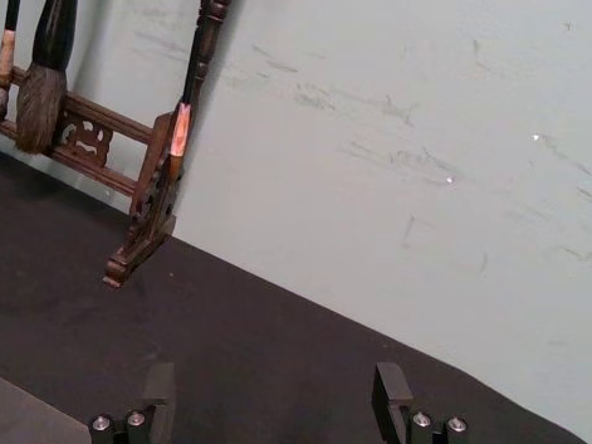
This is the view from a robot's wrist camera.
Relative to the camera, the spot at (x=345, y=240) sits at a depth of 0.411 m.
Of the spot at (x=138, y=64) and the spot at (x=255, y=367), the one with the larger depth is the spot at (x=138, y=64).
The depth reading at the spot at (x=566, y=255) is 0.378 m.
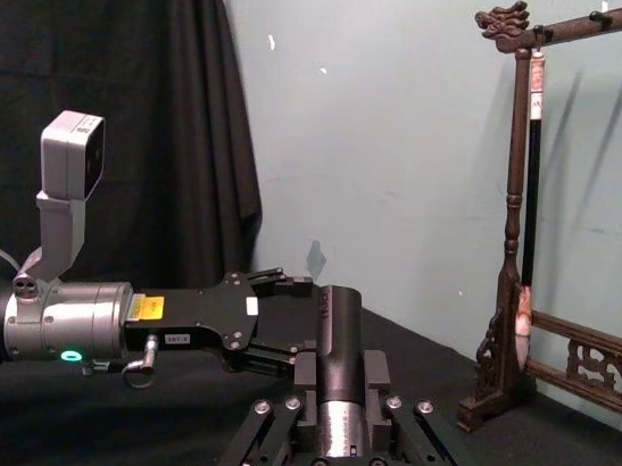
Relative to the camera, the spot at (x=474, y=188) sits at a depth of 0.493 m.
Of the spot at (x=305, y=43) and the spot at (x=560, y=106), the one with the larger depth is the spot at (x=305, y=43).
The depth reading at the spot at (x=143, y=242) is 0.948 m.
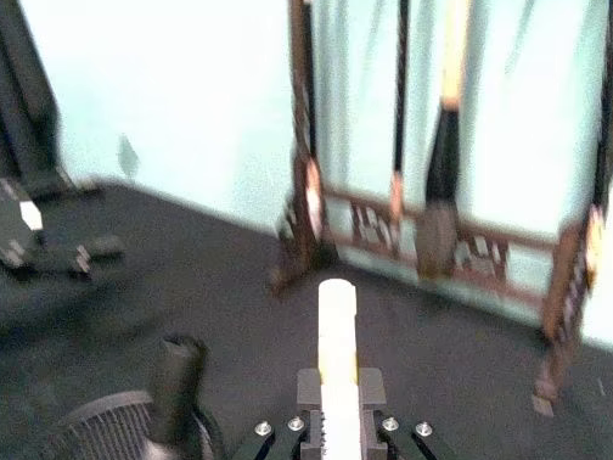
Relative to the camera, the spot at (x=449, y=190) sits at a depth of 0.344 m.
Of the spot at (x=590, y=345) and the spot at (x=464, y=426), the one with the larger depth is the spot at (x=590, y=345).
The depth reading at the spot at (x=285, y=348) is 0.403 m.
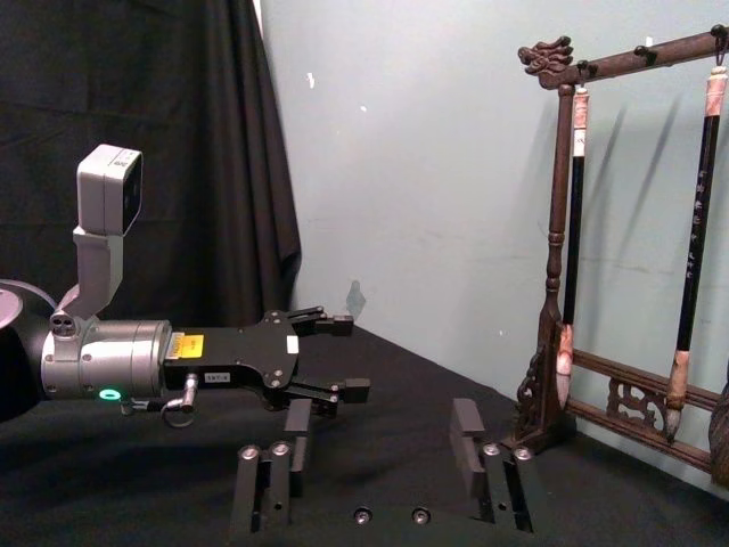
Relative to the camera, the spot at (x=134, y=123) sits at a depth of 0.840 m.
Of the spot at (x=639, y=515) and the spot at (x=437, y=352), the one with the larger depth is the spot at (x=437, y=352).
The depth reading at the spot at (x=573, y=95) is 0.348 m.
